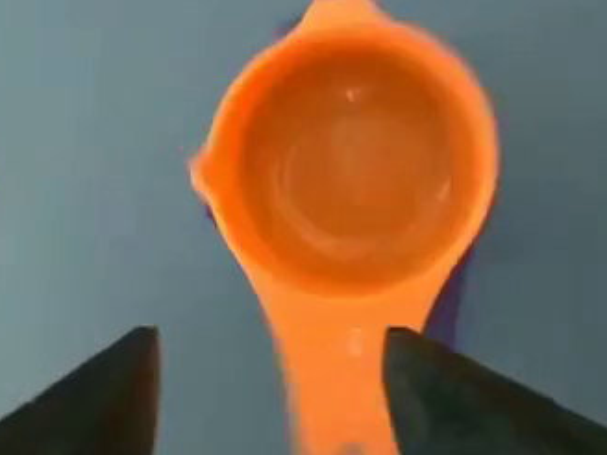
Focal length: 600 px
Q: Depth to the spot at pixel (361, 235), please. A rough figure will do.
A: About 23 centimeters
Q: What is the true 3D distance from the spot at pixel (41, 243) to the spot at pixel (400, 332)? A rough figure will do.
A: About 22 centimeters
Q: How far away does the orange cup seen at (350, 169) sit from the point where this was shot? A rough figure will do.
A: About 23 centimeters
